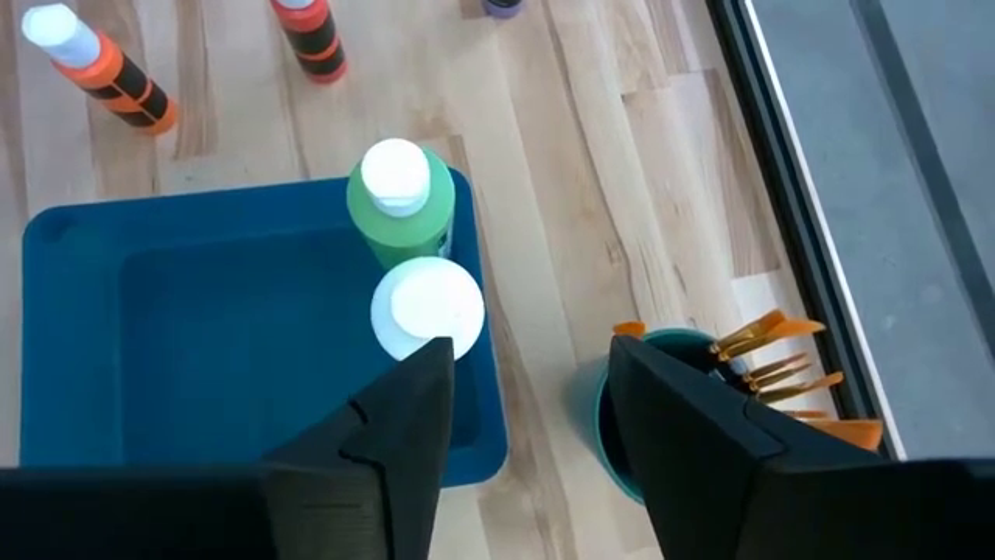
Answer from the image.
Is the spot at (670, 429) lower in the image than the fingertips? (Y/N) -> Y.
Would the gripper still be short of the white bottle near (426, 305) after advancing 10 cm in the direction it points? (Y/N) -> N
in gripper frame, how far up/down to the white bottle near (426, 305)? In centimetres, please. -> Go 2.4 cm down.
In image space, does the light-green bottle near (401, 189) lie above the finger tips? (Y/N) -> Y.
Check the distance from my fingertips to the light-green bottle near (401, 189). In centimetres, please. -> About 11.9 cm straight-line.
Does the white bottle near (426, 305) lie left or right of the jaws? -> Hmm, left.
